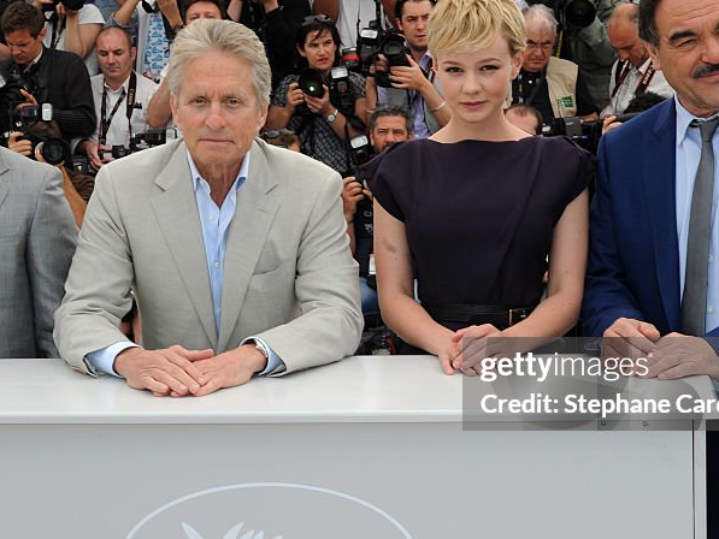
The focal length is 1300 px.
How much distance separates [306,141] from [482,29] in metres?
3.46

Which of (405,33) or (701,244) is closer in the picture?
(701,244)

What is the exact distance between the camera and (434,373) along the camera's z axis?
7.81 feet

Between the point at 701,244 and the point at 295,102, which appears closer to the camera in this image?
the point at 701,244

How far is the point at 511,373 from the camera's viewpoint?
2.30 metres

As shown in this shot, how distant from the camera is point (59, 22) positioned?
6305mm

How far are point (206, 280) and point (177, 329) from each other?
110 millimetres

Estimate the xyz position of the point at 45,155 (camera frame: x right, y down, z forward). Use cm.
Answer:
(-132, -48, 542)

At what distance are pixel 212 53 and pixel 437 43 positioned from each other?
17.1 inches

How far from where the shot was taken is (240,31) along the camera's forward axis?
8.03 ft

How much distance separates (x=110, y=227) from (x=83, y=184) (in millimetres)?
3128

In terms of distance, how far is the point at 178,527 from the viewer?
2101mm

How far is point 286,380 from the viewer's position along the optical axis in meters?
2.32

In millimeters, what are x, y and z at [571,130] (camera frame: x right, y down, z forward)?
(715, -470, 4378)

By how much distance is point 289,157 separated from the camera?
8.52ft

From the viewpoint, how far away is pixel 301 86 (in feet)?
18.8

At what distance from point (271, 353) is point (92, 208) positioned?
494 mm

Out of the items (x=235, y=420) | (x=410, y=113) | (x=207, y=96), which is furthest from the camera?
(x=410, y=113)

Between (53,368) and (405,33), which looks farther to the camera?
(405,33)

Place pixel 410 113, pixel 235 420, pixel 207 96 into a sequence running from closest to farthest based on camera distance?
pixel 235 420 → pixel 207 96 → pixel 410 113

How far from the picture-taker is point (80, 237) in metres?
2.57

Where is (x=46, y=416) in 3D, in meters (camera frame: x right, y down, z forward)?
(-0.50, 0.23, 2.05)

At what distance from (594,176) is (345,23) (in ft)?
12.9
